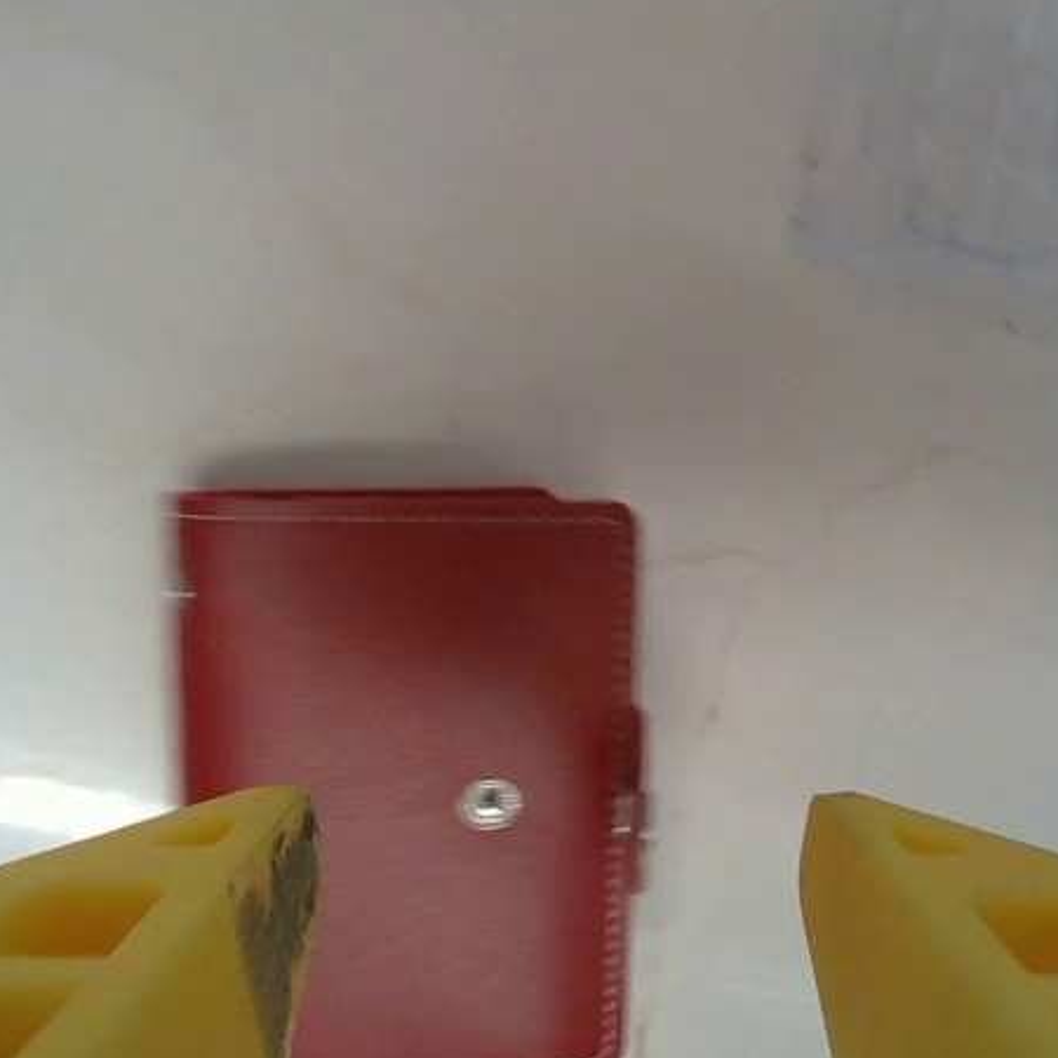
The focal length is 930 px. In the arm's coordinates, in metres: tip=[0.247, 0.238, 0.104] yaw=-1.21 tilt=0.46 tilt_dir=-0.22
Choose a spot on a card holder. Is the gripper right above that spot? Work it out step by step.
Card holder: pixel (405, 654)
Spot straight below the gripper: (459, 670)
Error right in the image ≈ -0.010 m
Error up in the image ≈ 0.003 m
Image right, in the arm's axes = (cos(yaw), sin(yaw)) = (cos(-1.21), sin(-1.21)) = (0.353, -0.936)
Image up, in the arm's axes = (-sin(yaw), cos(yaw)) = (0.936, 0.353)
Move = error right × image right + error up × image up = -0.010 × (0.353, -0.936) + 0.003 × (0.936, 0.353) = (-0.001, 0.010) m
New position = tip + move = (0.247, 0.238) + (-0.001, 0.010) = (0.246, 0.248) m
Distance to move = √((-0.001)² + 0.010²) = 0.010 m
Lined up (within 0.02 m)? 0.010 < 0.02, so yes
